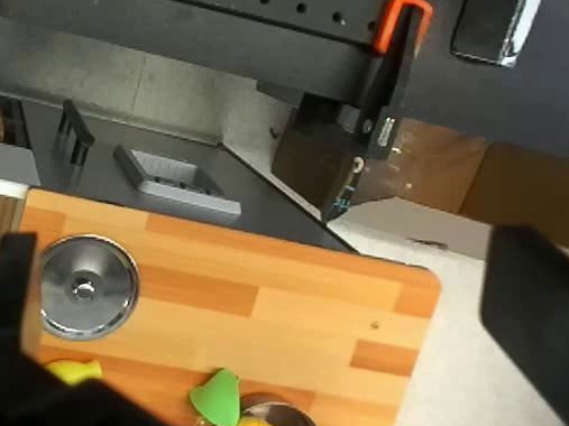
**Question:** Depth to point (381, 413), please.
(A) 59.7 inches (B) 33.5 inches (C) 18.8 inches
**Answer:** B

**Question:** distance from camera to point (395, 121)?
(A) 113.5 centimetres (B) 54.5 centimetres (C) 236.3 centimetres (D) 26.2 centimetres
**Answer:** B

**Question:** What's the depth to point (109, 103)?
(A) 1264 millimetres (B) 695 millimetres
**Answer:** A

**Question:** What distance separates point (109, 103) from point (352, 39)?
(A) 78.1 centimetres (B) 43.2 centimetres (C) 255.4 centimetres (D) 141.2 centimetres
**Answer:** A

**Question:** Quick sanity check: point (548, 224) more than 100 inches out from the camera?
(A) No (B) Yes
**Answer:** A

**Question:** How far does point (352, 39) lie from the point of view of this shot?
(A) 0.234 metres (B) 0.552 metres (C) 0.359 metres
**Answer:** B

